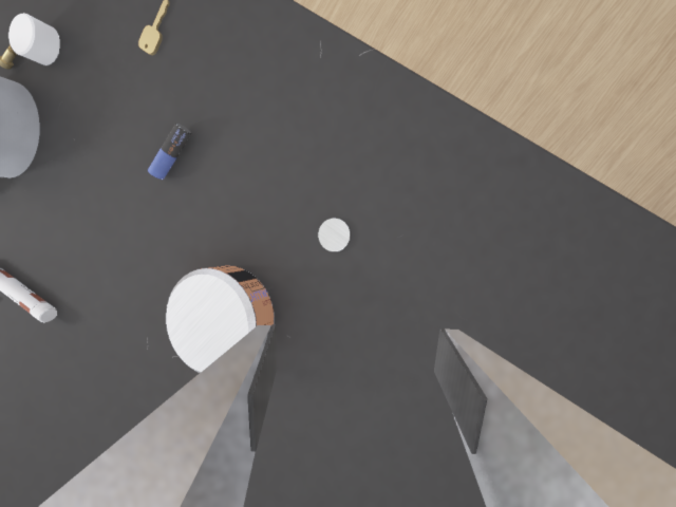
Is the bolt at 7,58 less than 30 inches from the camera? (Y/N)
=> Y
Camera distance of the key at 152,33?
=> Roughly 11.7 inches
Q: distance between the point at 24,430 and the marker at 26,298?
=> Roughly 6.7 inches
